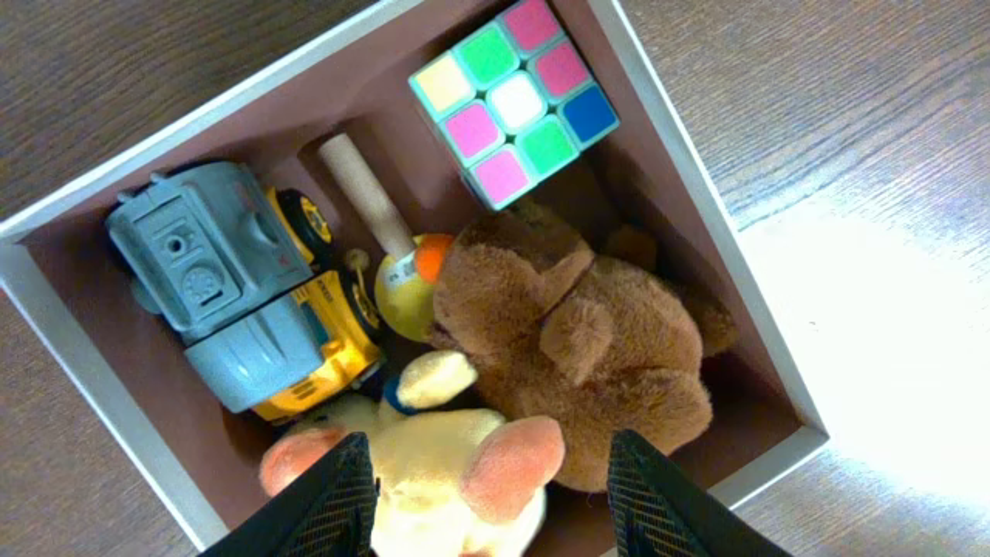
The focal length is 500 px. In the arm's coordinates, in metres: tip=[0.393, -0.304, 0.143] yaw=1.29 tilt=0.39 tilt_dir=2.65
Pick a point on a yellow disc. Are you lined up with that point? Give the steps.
Yellow disc: pixel (404, 293)
Going straight down, the gripper lands at: (475, 354)
Error right in the picture: about -0.030 m
Error up in the picture: about 0.017 m
Picture right, in the arm's axes = (cos(yaw), sin(yaw)) = (cos(1.29), sin(1.29)) = (0.277, 0.961)
Picture up, in the arm's axes = (-sin(yaw), cos(yaw)) = (-0.961, 0.277)
Move = error right * picture right + error up * picture up = -0.030 * (0.277, 0.961) + 0.017 * (-0.961, 0.277) = (-0.025, -0.024) m
New position = tip + move = (0.393, -0.304) + (-0.025, -0.024) = (0.368, -0.328) m
Distance to move = sqrt((-0.025)^2 + (-0.024)^2) = 0.035 m
Lined up (within 0.02 m)? 0.035 >= 0.02, so no
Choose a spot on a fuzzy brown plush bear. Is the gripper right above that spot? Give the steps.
Fuzzy brown plush bear: pixel (576, 331)
Going straight down, the gripper lands at: (475, 354)
Error right in the picture: about 0.032 m
Error up in the picture: about 0.011 m
Picture right, in the arm's axes = (cos(yaw), sin(yaw)) = (cos(1.29), sin(1.29)) = (0.277, 0.961)
Picture up, in the arm's axes = (-sin(yaw), cos(yaw)) = (-0.961, 0.277)
Move = error right * picture right + error up * picture up = 0.032 * (0.277, 0.961) + 0.011 * (-0.961, 0.277) = (-0.002, 0.034) m
New position = tip + move = (0.393, -0.304) + (-0.002, 0.034) = (0.391, -0.270) m
Distance to move = sqrt((-0.002)^2 + 0.034^2) = 0.034 m
Lined up (within 0.02 m)? 0.034 >= 0.02, so no
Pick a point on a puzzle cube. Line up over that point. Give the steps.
Puzzle cube: pixel (514, 101)
Going straight down, the gripper lands at: (475, 354)
Error right in the picture: about 0.014 m
Error up in the picture: about 0.090 m
Picture right, in the arm's axes = (cos(yaw), sin(yaw)) = (cos(1.29), sin(1.29)) = (0.277, 0.961)
Picture up, in the arm's axes = (-sin(yaw), cos(yaw)) = (-0.961, 0.277)
Move = error right * picture right + error up * picture up = 0.014 * (0.277, 0.961) + 0.090 * (-0.961, 0.277) = (-0.083, 0.038) m
New position = tip + move = (0.393, -0.304) + (-0.083, 0.038) = (0.310, -0.266) m
Distance to move = sqrt((-0.083)^2 + 0.038^2) = 0.091 m
Lined up before moving (within 0.02 m)? 0.091 >= 0.02, so no
